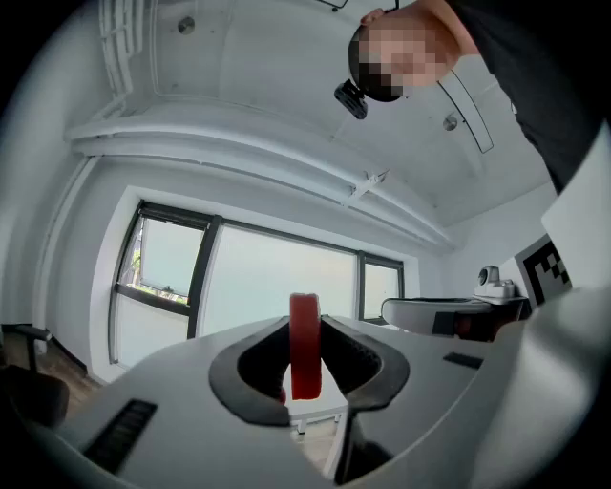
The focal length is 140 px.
Q1. Give me the range from the camera to the spot at pixel [426, 207]. Tell me briefly.
A1. Roughly 2034 millimeters.

Q2. What's the depth to the white pipe at [249, 154]? Tell me briefly.
A2. Looks like 835 millimeters.

Q3. Checking: how far is the spot at pixel [351, 224] from my camera right now? Tell me briefly.
A3. The spot at pixel [351, 224] sits about 1432 millimeters away.

Q4. Quick check: how far is the spot at pixel [210, 304] from the spot at pixel [243, 268]? Tell me briefly.
A4. ~443 millimeters

Q5. Estimate the real-world distance between the white pipe at [249, 154] and the spot at pixel [401, 308]. Tell me briefly.
A5. Approximately 1089 millimeters.

